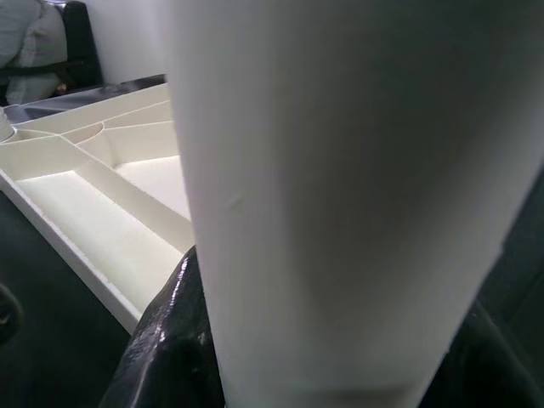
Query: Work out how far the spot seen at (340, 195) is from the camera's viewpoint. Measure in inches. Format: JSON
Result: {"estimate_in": 2}
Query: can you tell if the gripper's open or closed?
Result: can't tell, the view is mostly blocked
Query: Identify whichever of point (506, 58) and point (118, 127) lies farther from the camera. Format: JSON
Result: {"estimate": "point (118, 127)"}
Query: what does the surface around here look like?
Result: a dark, blackish surface
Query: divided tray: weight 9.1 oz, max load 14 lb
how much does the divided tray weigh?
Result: 9.1 oz
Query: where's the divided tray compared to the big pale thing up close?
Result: the divided tray is to the left of the big pale thing and behind it.
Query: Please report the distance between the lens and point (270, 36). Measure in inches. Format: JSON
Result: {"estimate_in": 2}
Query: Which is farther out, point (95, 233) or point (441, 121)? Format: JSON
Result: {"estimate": "point (95, 233)"}
